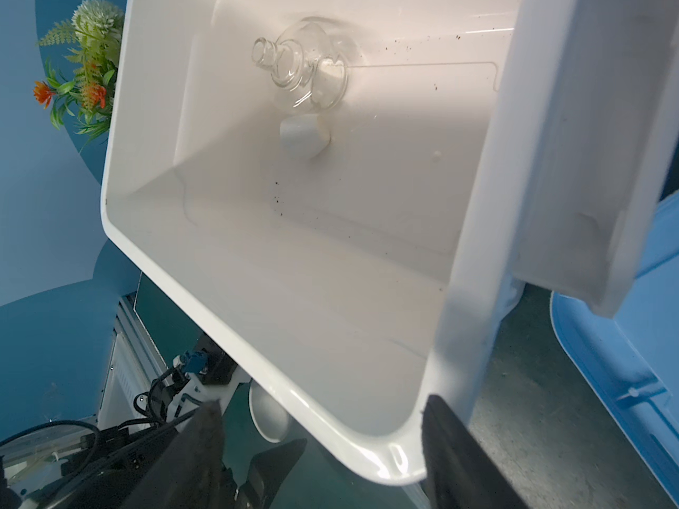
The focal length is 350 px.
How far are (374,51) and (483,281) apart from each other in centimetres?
27.5

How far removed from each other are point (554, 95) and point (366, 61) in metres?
0.262

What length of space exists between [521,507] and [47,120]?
69.1 centimetres

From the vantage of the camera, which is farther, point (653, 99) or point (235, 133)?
point (235, 133)

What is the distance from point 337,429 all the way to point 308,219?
0.821 ft

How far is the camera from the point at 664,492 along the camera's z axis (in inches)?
8.49

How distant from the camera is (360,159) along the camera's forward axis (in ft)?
1.066

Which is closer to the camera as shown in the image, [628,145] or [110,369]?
[628,145]

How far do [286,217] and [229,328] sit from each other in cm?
21.8

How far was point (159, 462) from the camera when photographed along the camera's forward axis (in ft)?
0.243

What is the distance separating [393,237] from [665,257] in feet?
0.542

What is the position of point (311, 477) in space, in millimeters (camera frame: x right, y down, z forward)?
(-31, 208, 382)

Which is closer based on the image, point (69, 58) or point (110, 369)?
point (69, 58)

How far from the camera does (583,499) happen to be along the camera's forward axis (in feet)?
0.781

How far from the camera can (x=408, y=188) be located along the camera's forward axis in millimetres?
297

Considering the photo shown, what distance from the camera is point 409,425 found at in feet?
0.388

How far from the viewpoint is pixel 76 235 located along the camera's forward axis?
0.603 m

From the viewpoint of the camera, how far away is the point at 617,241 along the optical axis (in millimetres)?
99

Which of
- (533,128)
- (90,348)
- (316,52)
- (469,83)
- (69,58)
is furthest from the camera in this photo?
(90,348)

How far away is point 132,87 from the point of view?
277 mm

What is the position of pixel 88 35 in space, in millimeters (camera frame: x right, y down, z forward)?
(-292, -237, 368)

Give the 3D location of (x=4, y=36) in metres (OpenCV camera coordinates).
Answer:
(-0.461, -0.279, 0.426)

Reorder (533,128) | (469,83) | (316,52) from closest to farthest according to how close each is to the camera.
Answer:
(533,128) → (469,83) → (316,52)
